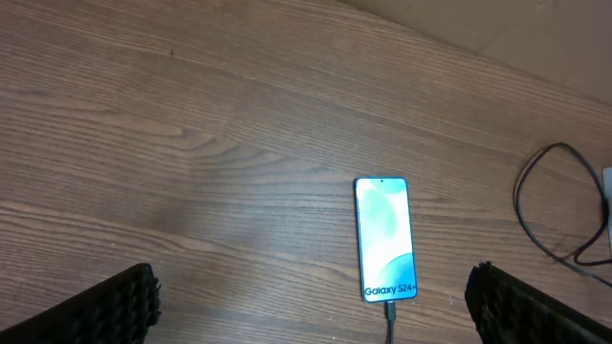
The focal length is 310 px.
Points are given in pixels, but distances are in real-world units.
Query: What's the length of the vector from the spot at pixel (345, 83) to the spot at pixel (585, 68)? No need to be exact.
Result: 405 mm.
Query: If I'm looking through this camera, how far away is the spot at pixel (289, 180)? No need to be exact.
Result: 395 mm.
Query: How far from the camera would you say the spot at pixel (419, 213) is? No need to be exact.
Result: 432 mm.
